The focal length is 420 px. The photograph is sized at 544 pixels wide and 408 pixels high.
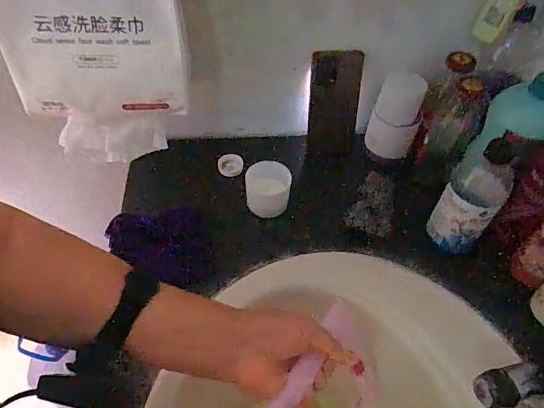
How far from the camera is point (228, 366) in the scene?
352mm

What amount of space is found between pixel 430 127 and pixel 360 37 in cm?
17.0

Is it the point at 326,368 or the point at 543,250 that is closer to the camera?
the point at 326,368

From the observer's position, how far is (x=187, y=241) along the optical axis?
605 mm

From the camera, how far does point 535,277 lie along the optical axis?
1.758ft

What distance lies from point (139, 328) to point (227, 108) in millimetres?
449

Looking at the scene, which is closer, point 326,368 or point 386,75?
point 326,368

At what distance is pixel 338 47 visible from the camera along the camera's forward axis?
60.9 cm

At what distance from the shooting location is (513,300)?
54.9cm

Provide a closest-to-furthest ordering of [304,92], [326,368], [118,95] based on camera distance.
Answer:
[326,368], [118,95], [304,92]

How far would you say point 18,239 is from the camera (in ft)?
1.008

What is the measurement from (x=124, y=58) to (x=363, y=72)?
352 millimetres

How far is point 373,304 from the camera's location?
536 millimetres

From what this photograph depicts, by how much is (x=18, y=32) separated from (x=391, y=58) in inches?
19.31

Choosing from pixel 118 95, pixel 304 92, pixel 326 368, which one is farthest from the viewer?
pixel 304 92

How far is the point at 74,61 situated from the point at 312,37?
314mm

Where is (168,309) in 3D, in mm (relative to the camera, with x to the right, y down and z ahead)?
(-85, 86, 339)

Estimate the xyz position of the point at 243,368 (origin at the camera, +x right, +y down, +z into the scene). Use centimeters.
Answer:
(-2.5, 14.1, 35.5)

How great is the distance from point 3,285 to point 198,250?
0.321m

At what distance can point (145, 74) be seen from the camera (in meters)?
0.504

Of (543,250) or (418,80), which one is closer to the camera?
(543,250)

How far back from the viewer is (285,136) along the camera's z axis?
0.722 metres

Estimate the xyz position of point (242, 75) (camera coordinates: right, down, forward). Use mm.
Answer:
(-47, -203, 656)
